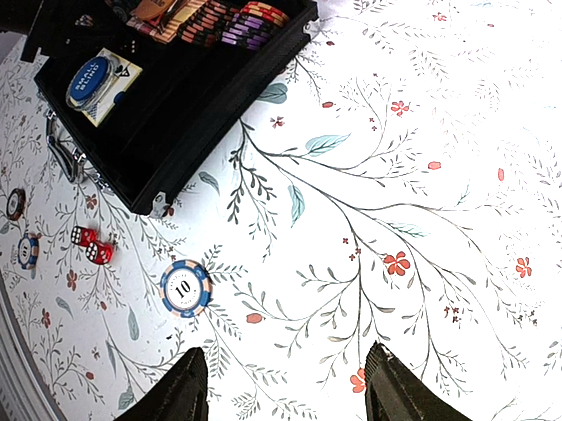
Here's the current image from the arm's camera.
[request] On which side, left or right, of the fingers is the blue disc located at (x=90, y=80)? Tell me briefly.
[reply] Pretty sure it's left.
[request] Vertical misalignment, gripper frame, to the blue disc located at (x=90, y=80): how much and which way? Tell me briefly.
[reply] Estimate: 10.0cm up.
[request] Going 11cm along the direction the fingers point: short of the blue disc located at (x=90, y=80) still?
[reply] Yes
